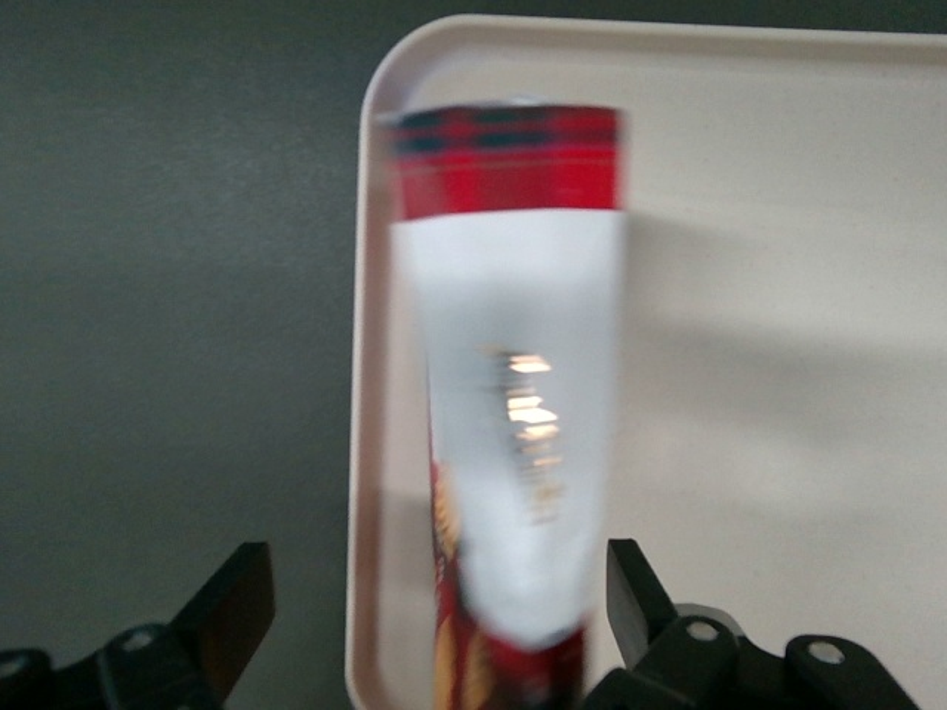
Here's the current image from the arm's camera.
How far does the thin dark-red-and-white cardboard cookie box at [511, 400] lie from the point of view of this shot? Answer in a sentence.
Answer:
The depth is 3.9 in.
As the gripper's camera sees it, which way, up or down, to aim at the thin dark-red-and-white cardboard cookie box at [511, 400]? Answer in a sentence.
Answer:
Camera frame says up.
